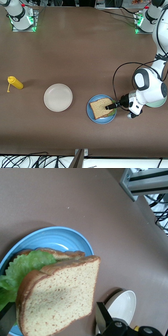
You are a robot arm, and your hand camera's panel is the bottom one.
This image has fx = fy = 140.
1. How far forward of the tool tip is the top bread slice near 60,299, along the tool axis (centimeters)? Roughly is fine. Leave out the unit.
1
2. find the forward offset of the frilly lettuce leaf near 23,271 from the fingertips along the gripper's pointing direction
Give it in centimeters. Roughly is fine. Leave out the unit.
2
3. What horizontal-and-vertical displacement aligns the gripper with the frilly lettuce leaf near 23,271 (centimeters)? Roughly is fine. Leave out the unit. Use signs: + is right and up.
[-4, 4]
